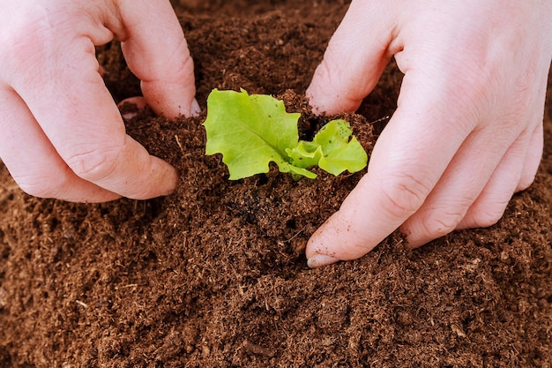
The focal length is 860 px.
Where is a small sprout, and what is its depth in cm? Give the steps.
Position in the image: (274, 138)
Edges: (205, 121), (366, 161)
Span in the image = √((366 − 205)² + (161 − 121)²) = 166 px
True span ≈ 6.0 cm
Distance from the camera = focal length × true span / span in the image = 860 × 6.0 / 166 = 31.1 cm
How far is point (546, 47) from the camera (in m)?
0.320
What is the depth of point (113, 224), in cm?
33.8
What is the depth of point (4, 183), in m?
0.384
